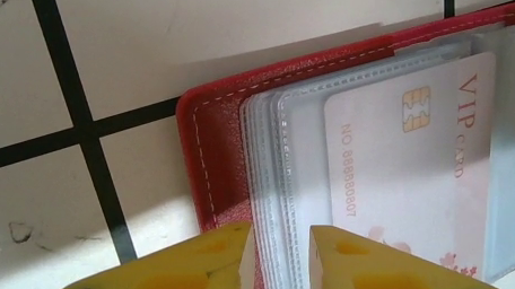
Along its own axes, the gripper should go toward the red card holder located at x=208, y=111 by 1.6 cm to the left and 2.4 cm up.
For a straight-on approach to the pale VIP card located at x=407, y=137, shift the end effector 3.2 cm to the right and 0.8 cm up.
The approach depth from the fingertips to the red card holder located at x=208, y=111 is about 1.5 cm.
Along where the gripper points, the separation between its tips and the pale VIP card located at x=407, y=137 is 2.9 cm.
